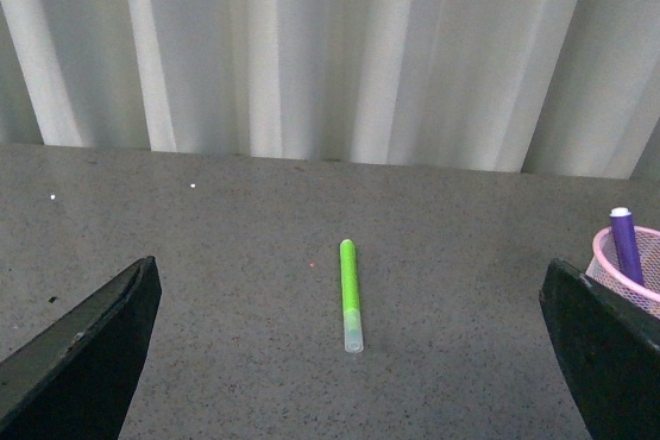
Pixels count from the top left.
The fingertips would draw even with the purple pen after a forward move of 9.6 in.
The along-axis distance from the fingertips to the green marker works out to 10.7 in.
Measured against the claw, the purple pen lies right.
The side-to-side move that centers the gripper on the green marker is 1.4 in right.
